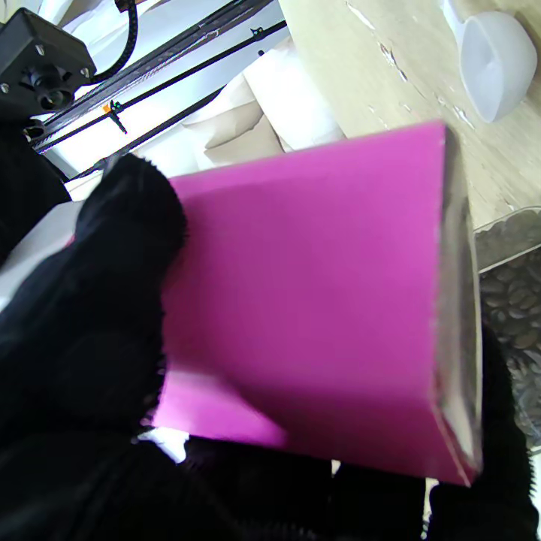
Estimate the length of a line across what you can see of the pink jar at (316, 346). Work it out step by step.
True size ≈ 7.1 cm
Endpoints: (316, 147), (316, 457)
Apparent size = 457 − 147 = 310 px
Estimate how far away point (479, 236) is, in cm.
22.3
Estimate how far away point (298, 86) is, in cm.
94.7
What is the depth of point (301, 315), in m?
0.08
